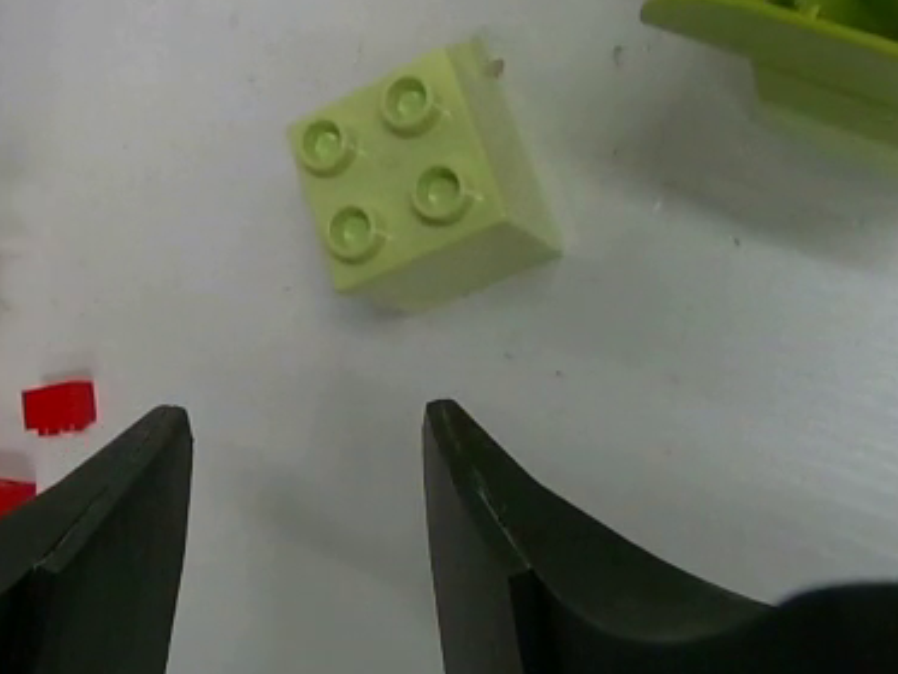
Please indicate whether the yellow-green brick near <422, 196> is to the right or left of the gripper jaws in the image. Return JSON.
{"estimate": "right"}
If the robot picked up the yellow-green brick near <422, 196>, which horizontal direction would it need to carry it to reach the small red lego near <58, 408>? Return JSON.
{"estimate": "left"}
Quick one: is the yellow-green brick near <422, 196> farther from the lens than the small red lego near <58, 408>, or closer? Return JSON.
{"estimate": "closer"}
